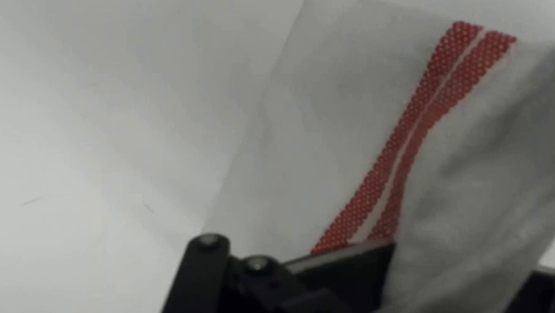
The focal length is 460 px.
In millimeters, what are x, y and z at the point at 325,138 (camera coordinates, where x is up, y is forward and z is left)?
(10, 260, -27)

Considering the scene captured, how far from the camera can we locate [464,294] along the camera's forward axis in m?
0.12

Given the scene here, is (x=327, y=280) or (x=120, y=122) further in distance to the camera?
(x=120, y=122)

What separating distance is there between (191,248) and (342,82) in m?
0.15

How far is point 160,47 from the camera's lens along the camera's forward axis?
26.6 centimetres

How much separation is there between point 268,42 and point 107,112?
101 millimetres

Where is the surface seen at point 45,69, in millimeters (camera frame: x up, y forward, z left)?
(49, 273, 132)

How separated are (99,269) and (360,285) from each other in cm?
20.1

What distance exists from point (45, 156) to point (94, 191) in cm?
3.4

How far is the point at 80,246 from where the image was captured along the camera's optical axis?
0.28 metres

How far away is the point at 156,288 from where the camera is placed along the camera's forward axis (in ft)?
0.92

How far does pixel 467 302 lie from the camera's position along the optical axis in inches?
4.81

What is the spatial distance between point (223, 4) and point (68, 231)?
16.2cm

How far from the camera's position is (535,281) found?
12.2cm

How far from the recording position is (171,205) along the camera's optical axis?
0.903 feet

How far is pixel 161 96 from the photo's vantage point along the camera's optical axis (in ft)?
0.88

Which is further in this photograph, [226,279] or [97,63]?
[97,63]

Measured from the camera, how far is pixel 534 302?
12.1cm

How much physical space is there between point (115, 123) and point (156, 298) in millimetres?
108

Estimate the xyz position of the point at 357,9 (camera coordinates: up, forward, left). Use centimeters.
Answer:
(8.1, 25.4, -4.4)
